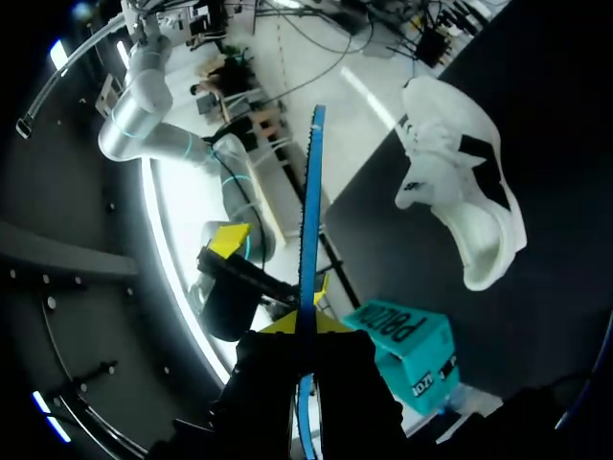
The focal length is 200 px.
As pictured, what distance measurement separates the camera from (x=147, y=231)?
2.510m

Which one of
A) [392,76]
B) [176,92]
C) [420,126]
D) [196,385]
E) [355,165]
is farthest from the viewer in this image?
[176,92]

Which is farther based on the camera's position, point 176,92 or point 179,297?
point 176,92

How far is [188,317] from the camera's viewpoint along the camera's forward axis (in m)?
2.326

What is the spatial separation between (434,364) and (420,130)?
49.9 centimetres

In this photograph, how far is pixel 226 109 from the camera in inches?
115.08

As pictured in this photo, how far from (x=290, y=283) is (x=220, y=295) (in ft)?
9.339

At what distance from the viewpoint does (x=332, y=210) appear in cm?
78.3

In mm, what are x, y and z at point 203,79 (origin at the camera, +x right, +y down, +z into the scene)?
(-1830, -2754, 2420)

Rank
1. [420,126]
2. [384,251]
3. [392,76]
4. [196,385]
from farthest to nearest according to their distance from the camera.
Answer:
[196,385] > [392,76] > [384,251] > [420,126]

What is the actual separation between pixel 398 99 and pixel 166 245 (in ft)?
10.887

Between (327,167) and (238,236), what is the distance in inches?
89.76

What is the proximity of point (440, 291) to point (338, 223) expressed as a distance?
0.472m

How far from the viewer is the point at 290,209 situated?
3.301 metres

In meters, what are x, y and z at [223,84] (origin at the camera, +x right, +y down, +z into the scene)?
(-1.602, -2.880, 2.843)

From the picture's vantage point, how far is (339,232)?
808mm

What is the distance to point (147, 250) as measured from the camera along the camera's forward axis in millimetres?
2464

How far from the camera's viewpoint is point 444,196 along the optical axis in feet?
0.514

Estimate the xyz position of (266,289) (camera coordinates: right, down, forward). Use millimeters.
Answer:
(-51, 69, 244)

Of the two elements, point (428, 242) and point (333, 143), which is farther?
point (333, 143)

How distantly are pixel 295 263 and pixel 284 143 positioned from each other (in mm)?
1878

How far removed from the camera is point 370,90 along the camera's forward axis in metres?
1.114

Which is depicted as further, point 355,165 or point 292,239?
point 292,239
